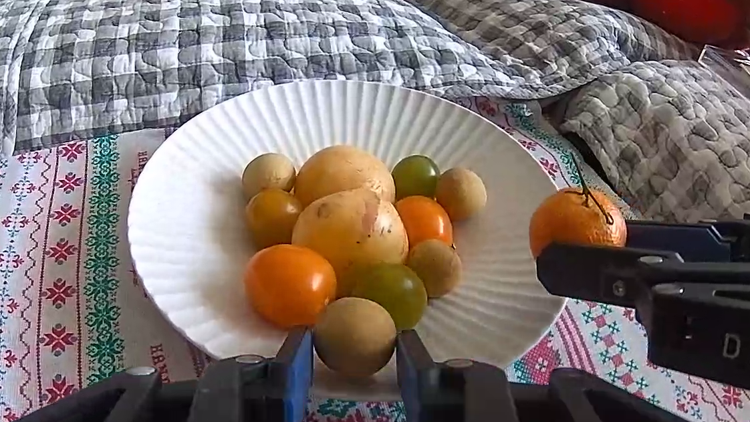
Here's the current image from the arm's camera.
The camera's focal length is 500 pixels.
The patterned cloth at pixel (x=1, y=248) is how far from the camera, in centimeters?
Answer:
22 cm
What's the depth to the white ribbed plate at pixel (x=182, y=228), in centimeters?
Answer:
22 cm
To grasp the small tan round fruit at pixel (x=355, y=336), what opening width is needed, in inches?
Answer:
1 in
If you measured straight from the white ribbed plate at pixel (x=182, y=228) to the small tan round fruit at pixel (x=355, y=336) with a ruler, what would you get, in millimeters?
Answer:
115 mm
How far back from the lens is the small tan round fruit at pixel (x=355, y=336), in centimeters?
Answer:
15 cm
